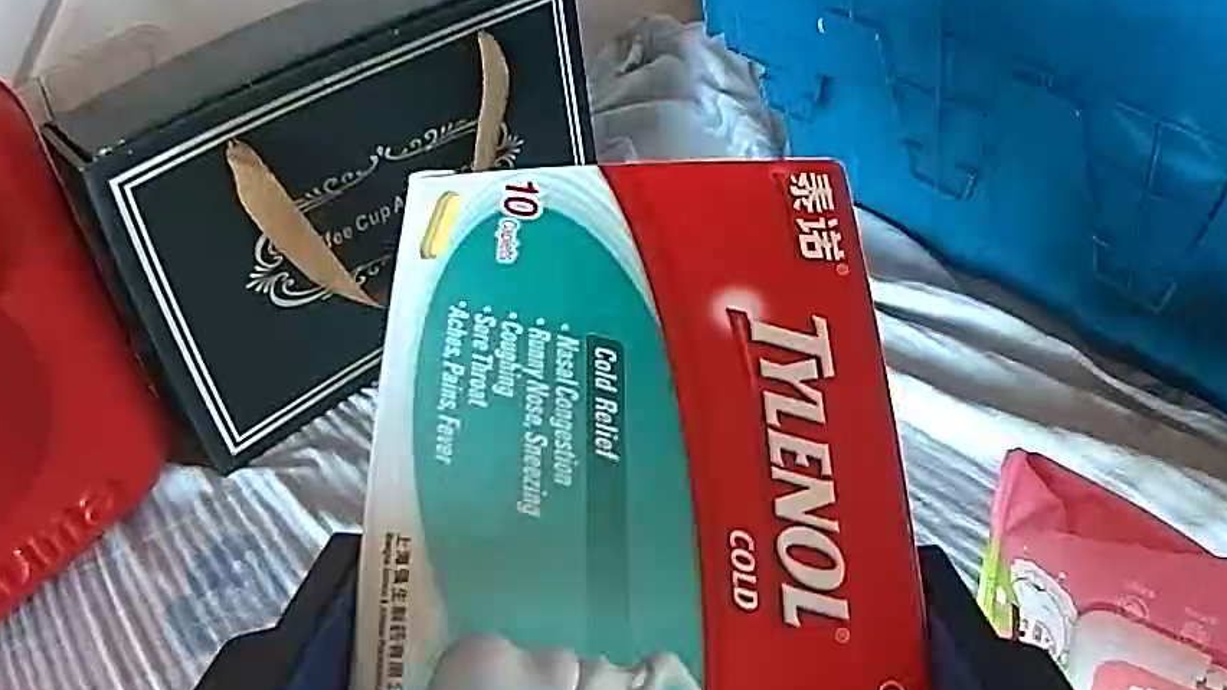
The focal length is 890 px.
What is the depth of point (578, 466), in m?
0.107
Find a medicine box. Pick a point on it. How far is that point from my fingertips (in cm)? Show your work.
Where the fingertips would meet: pixel (623, 555), depth ≈ 13.1 cm
Medicine box: pixel (634, 532), depth ≈ 10.2 cm
Forward = object depth - fingertip depth = 10.2 - 13.1 = -2.9 cm
Right of the fingertips ≈ 0.1 cm
Down from the fingertips ≈ -1.0 cm
Distance = √(forward² + right² + down²) = √((-2.9)² + 0.1² + (-1.0)²) = 3.1 cm
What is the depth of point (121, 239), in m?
0.337
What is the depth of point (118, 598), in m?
0.358
